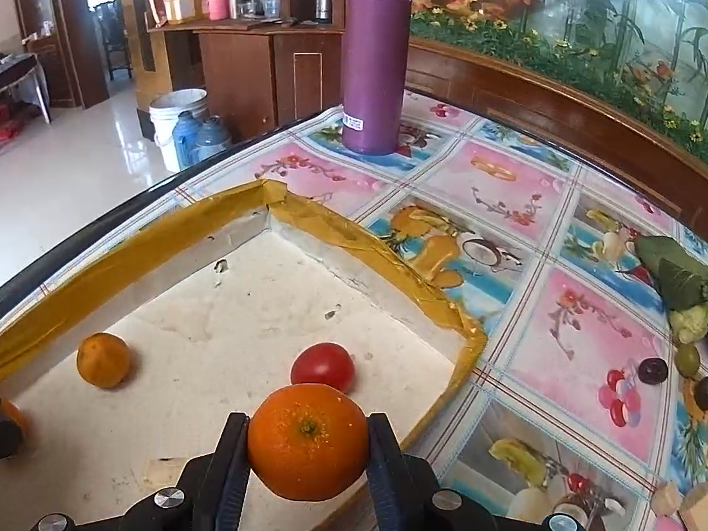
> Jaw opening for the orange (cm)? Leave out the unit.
3.3
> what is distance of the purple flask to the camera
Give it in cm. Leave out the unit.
30.9
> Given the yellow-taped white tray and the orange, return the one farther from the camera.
yellow-taped white tray
